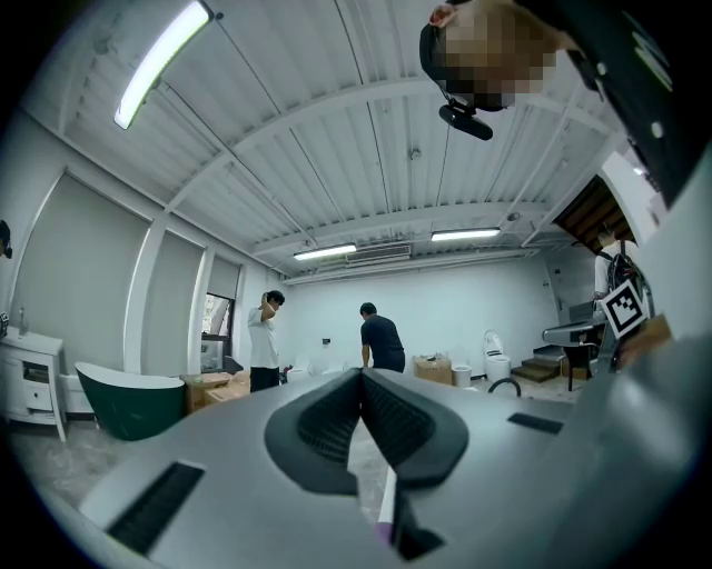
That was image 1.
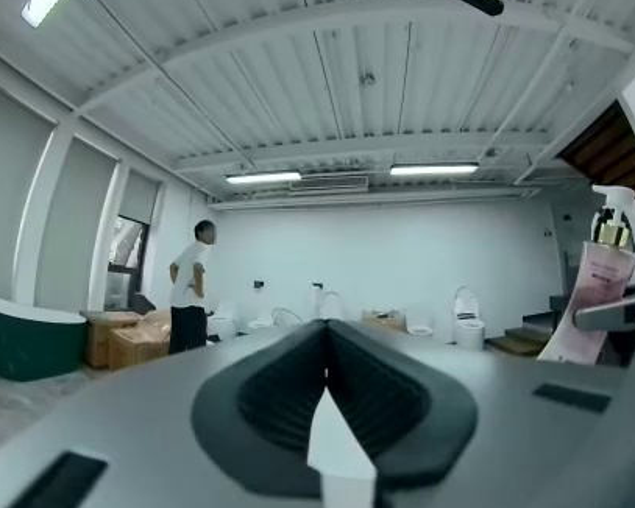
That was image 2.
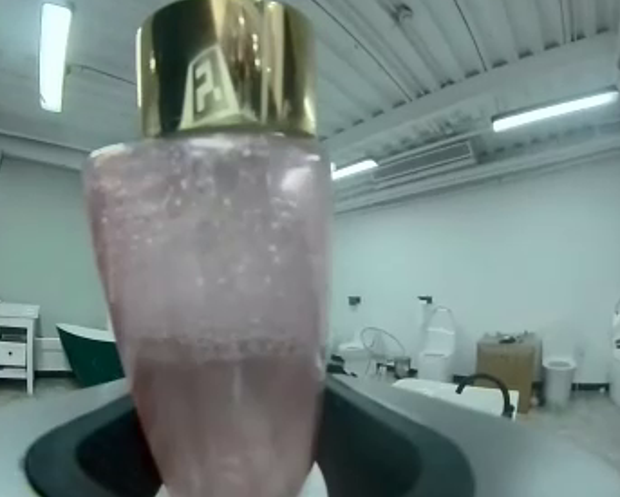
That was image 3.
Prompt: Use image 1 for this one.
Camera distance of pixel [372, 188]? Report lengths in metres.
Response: about 2.00 m

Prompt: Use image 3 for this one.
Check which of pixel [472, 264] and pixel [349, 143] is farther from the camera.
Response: pixel [472, 264]

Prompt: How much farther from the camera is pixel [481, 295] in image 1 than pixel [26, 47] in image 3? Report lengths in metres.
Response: 2.16 m

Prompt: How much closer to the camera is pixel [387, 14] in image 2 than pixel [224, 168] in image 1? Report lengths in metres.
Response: 0.45 m

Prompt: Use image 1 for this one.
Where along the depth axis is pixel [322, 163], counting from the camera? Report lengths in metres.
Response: about 1.61 m

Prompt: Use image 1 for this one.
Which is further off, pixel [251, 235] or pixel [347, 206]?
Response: pixel [251, 235]

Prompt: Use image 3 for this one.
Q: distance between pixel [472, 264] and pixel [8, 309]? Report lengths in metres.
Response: about 5.41 m

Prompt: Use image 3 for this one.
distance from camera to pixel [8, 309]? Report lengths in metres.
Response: about 1.61 m

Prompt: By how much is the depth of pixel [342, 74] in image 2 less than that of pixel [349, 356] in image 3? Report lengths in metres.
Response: 2.05 m

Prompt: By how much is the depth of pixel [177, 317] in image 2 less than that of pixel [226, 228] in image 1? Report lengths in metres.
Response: 0.46 m

